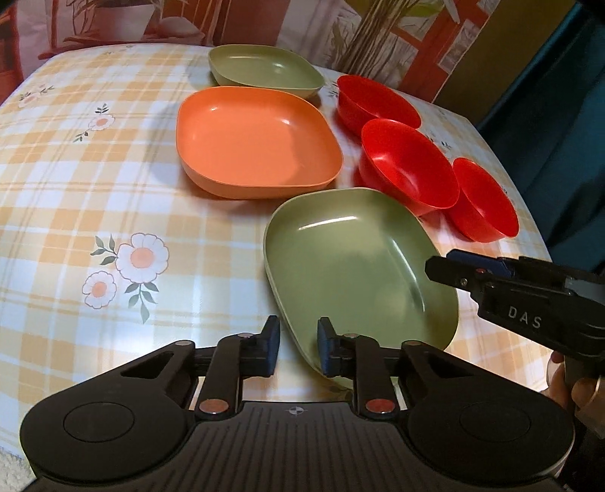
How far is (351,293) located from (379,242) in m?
0.061

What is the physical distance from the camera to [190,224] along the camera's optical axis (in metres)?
0.205

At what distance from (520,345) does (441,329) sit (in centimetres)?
17.3

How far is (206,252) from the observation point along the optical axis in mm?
198

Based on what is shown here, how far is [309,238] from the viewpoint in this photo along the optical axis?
0.222 meters

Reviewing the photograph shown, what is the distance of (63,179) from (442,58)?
2.352 feet

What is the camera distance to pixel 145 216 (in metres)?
0.196

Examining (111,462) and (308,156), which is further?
(308,156)

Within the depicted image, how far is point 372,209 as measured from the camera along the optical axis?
244 millimetres

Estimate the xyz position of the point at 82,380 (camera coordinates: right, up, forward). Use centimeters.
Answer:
(-13.7, -8.0, 12.8)

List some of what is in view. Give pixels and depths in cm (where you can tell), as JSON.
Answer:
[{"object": "yellow checked tablecloth", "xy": [95, 189], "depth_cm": 19.1}, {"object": "dark curtain", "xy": [567, 95]}, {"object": "orange plate", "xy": [253, 140], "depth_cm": 26.5}]

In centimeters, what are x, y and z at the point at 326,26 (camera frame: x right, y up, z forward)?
(6.1, 45.8, 42.6)

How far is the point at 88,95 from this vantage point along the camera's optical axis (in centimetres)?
24.0

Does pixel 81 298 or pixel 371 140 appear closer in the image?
pixel 81 298

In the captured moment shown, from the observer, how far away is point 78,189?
0.185 meters

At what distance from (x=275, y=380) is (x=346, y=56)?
611 mm

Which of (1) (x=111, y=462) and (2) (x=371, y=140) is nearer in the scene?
(1) (x=111, y=462)

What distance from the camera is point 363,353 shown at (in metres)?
0.091
